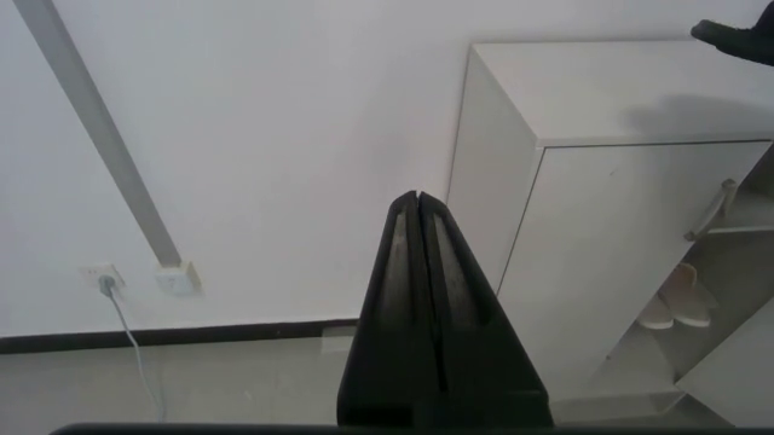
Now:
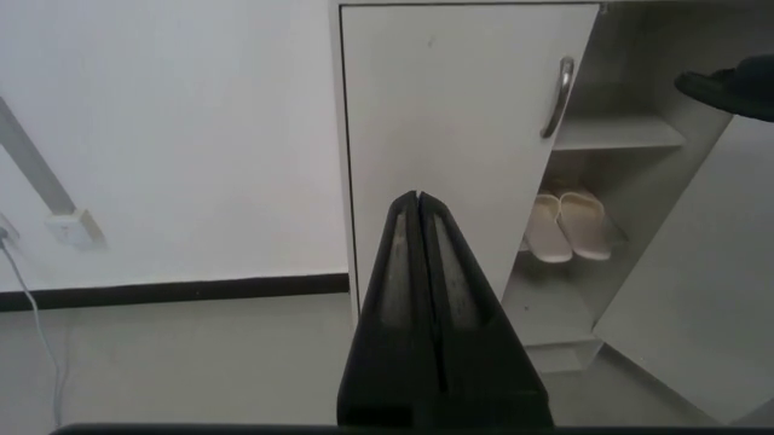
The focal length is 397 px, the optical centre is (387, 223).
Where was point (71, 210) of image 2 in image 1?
[178, 263]
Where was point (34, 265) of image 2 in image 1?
[136, 309]
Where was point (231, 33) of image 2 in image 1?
[359, 113]
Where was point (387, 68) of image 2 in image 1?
[571, 195]
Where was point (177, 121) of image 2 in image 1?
[293, 187]
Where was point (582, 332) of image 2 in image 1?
[665, 383]
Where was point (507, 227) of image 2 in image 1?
[630, 307]
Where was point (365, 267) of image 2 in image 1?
hidden
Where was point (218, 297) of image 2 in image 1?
[299, 337]
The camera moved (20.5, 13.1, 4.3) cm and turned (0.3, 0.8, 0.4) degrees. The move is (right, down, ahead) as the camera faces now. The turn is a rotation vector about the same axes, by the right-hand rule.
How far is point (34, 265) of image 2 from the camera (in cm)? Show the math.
Match in image 1: (136, 309)
Lens distortion: small
Corrected for the turn = (136, 309) rotated by (-0.3, -0.8, -0.4) degrees = (128, 314)
Shift in x = 128 - 34 = 94 px
Pixels from centre = 128 - 387 = -259 px
Depth = (focal length * move right - pixels from centre * move ahead) / shift = (397 * 20.5 - (-259) * 4.3) / 94 = (8138.5 - (-1113.7)) / 94 = 9252.2 / 94 = 98.4 cm
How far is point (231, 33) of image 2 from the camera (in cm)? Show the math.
Match in image 1: (359, 113)
Lens distortion: small
Corrected for the turn = (359, 113) rotated by (-0.3, -0.8, -0.4) degrees = (353, 115)
Shift in x = 353 - 231 = 122 px
Pixels from centre = 353 - 387 = -34 px
Depth = (focal length * move right - pixels from centre * move ahead) / shift = (397 * 20.5 - (-34) * 4.3) / 122 = (8138.5 - (-146.2)) / 122 = 8284.7 / 122 = 67.9 cm
